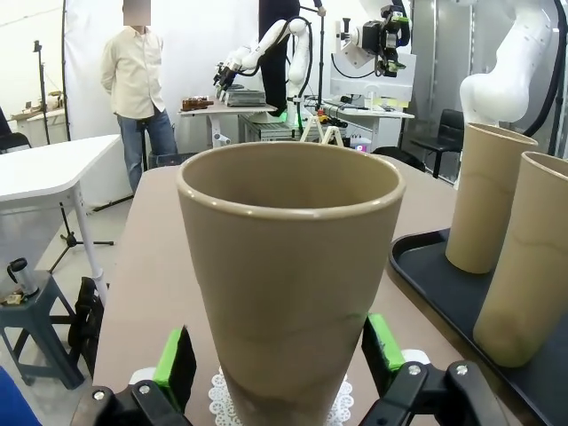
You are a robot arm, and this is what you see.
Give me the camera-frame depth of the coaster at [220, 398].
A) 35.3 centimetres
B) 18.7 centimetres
B

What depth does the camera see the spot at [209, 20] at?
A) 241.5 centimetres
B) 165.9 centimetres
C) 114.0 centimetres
A

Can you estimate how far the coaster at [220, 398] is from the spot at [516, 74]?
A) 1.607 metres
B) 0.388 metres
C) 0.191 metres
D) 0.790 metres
D

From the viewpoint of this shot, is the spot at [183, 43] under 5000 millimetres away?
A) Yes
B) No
A

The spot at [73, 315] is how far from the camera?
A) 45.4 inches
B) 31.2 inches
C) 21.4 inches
A

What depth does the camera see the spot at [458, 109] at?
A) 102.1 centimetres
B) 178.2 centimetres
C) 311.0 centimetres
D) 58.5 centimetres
C

